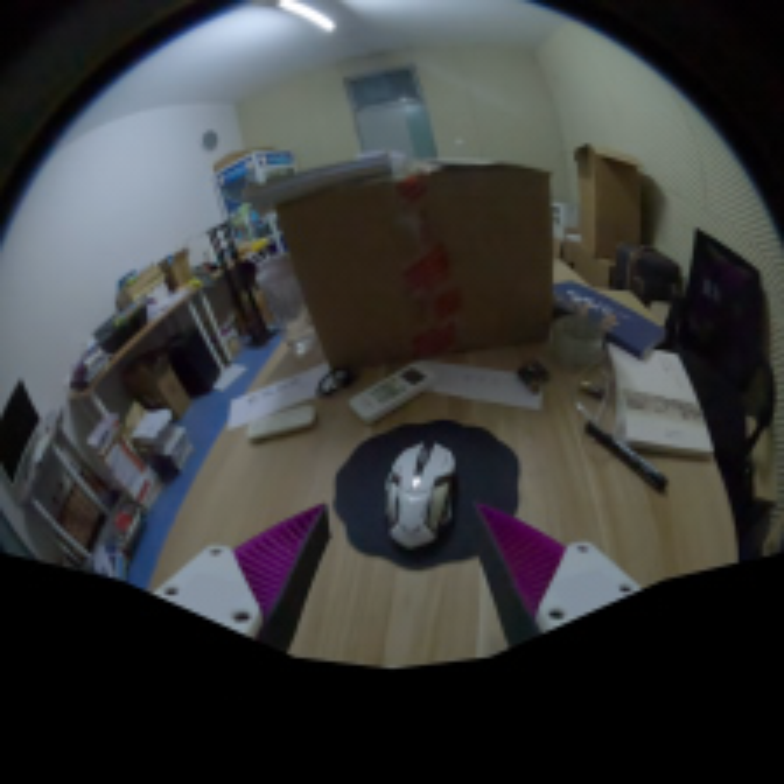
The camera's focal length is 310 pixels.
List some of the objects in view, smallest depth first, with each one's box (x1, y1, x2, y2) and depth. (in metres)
white computer mouse: [385, 444, 455, 550], 0.295 m
black mouse pad: [332, 420, 518, 570], 0.336 m
clear glass cup: [550, 315, 606, 371], 0.419 m
cardboard box: [276, 164, 553, 368], 0.419 m
blue book: [553, 280, 665, 360], 0.434 m
white remote control: [350, 364, 434, 424], 0.457 m
white remote control: [248, 406, 315, 441], 0.460 m
white paper sheet: [427, 364, 542, 410], 0.461 m
black cable: [318, 368, 354, 396], 0.514 m
white paper sheet: [228, 364, 329, 430], 0.533 m
clear glass cup: [256, 256, 315, 357], 0.538 m
cardboard box: [122, 354, 192, 420], 1.539 m
cardboard box: [168, 248, 192, 290], 1.816 m
cardboard box: [564, 234, 616, 287], 1.890 m

